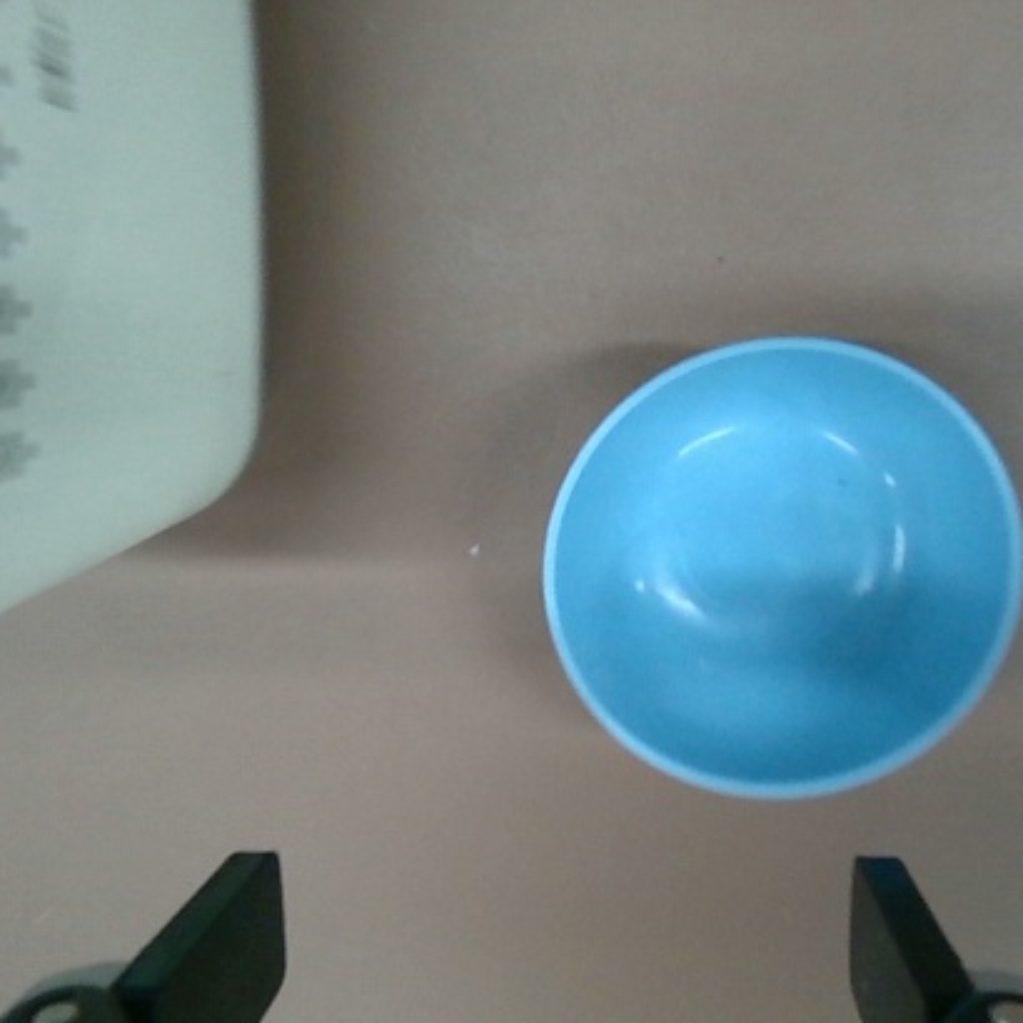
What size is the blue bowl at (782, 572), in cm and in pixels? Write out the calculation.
Real span ≈ 13.7 cm
Opposite edges: (545, 567), (1021, 567)
Span in pixels = 1021 − 545 = 476 px
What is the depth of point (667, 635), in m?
0.316
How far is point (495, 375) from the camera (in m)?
0.314
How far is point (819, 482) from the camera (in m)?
0.305
